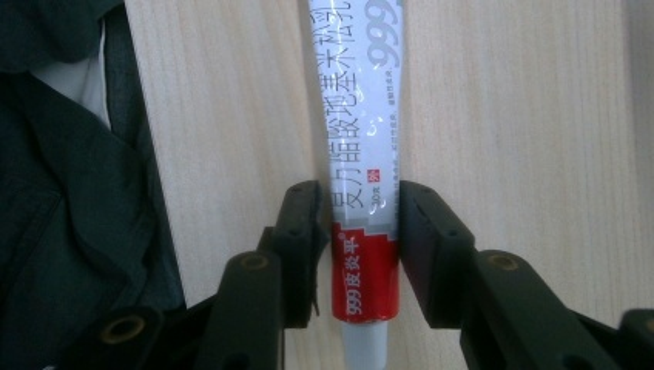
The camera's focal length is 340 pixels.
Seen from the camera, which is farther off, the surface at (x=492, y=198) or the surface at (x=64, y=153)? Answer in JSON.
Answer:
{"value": "surface at (x=64, y=153)"}
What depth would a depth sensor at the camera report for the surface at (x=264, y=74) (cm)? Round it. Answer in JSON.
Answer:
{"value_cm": 11}
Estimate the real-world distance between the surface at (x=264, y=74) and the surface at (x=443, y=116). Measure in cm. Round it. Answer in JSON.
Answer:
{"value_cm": 6}
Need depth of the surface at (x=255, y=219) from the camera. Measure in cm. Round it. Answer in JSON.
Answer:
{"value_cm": 12}
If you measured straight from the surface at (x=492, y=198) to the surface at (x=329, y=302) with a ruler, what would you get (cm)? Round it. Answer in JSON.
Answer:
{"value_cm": 7}
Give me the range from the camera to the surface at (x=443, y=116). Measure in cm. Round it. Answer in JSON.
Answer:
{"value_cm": 11}
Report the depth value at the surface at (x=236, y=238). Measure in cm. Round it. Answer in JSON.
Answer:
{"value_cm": 12}
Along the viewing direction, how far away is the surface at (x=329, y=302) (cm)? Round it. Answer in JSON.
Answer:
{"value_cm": 11}
